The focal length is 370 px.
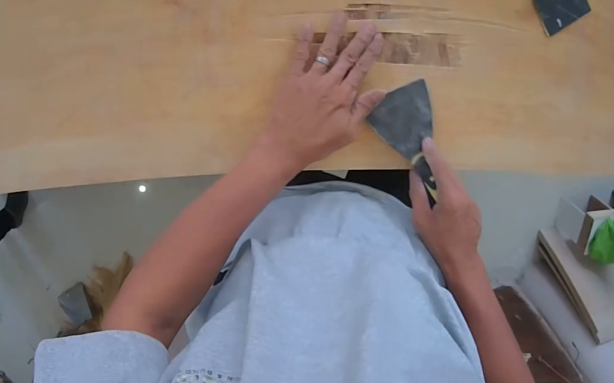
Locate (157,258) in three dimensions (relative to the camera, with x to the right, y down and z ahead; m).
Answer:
(-0.140, 0.061, 0.318)

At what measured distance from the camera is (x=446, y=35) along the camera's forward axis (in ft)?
1.376

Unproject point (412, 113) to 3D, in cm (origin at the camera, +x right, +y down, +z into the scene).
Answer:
(13.5, -10.3, 45.4)

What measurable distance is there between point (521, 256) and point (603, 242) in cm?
44.6

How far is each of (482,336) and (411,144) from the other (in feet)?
0.868

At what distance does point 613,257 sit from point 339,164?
4.866 feet

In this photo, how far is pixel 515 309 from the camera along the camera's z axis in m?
1.483

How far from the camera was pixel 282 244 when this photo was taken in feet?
1.309

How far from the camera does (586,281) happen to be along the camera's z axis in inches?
48.19

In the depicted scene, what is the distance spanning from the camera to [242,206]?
0.373 meters

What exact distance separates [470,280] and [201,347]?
33.6 cm

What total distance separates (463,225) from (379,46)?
0.798 ft

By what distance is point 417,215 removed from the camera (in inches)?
17.85

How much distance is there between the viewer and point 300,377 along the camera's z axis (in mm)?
236

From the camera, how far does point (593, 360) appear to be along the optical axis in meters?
0.994

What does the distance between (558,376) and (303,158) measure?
1338 millimetres

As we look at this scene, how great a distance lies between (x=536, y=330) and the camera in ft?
4.217

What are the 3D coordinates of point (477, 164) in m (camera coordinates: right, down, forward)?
(0.250, -0.043, 0.495)
